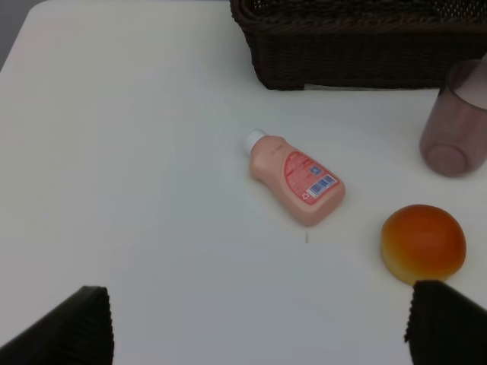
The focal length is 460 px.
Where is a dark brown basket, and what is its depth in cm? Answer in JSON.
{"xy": [358, 43], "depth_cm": 46.6}
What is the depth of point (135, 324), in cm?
37.0
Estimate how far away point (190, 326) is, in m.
0.369
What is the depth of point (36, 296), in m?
0.385
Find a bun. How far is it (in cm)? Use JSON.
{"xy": [423, 247], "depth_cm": 36.2}
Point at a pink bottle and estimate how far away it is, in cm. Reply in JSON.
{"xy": [307, 188], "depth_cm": 40.8}
